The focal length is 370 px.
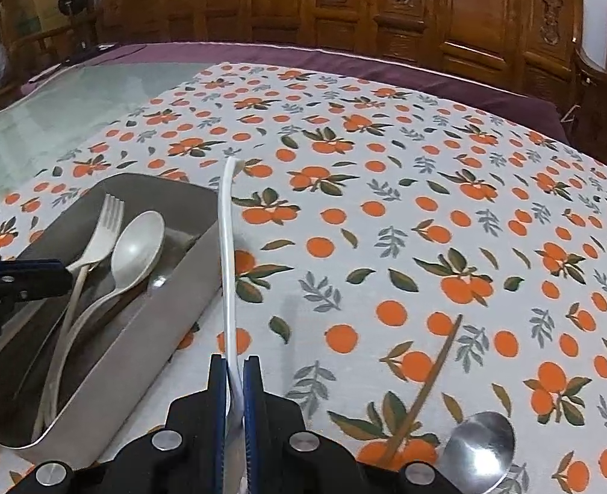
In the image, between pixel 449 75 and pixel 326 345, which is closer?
pixel 326 345

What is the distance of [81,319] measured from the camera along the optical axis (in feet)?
0.703

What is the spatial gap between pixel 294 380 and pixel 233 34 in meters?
1.437

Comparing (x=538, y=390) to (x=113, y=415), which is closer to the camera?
(x=113, y=415)

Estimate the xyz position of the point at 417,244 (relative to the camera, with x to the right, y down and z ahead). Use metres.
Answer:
(0.093, -0.003, 0.293)

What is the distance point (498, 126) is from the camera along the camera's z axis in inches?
18.98

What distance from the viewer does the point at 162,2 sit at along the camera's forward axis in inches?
52.56

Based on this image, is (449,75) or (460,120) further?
(449,75)

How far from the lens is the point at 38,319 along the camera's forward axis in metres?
0.223

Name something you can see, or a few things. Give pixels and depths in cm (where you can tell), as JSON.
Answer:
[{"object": "steel spoon", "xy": [480, 452], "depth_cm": 15.6}, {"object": "orange-print tablecloth", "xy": [477, 232], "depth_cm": 30.7}, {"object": "glass table", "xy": [92, 111]}, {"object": "pale fork", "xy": [98, 244], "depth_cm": 24.2}, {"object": "brown chopstick", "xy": [423, 395], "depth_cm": 20.1}, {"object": "white spoon", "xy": [227, 262]}]

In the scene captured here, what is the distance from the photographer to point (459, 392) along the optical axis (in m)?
0.201

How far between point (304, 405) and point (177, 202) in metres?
0.173

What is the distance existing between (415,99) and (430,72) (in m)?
0.591

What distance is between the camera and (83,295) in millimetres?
243

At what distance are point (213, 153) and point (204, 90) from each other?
0.226 m

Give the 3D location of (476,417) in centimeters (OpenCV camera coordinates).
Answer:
(10.0, 8.9, 17.5)

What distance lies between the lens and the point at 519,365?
8.39 inches

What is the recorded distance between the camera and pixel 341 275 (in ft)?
0.878
